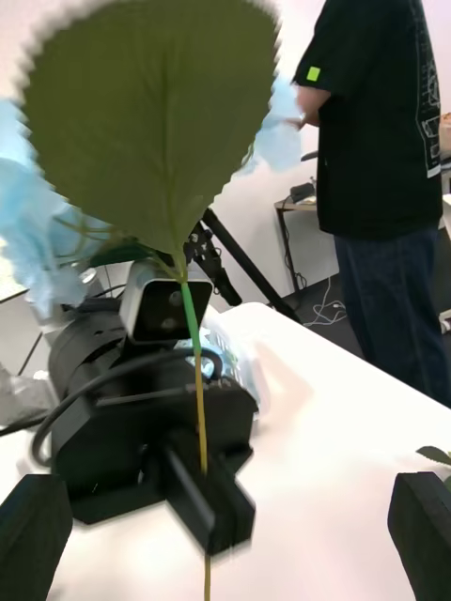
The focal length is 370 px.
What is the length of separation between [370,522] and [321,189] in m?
0.854

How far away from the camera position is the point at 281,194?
2.292 metres

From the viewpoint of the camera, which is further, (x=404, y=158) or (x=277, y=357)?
(x=404, y=158)

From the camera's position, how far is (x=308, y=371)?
67.0cm

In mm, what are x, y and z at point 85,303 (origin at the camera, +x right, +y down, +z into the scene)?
(-111, 2, 301)

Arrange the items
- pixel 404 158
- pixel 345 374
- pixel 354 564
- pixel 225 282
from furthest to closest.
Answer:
pixel 225 282 → pixel 404 158 → pixel 345 374 → pixel 354 564

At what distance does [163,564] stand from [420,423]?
1.221 ft

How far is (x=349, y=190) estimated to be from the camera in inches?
36.76

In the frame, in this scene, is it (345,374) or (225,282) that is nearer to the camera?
(345,374)

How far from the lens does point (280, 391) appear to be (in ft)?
2.110

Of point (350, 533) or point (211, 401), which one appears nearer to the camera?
point (211, 401)

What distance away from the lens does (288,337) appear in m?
0.793

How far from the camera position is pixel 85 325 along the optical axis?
27.8 cm

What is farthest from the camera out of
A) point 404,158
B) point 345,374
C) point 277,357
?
point 404,158

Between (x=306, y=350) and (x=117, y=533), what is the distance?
1.468 feet

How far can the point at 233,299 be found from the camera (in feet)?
3.469

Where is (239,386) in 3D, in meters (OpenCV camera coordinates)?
(0.011, 0.051, 0.222)

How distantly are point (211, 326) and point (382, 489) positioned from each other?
15.28 inches

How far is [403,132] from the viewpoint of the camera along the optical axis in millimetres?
830

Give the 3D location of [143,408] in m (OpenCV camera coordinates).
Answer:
(-0.039, 0.054, 0.187)

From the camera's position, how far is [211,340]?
69.6 cm

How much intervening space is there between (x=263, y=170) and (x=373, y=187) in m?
1.419

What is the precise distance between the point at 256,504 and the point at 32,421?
0.296m
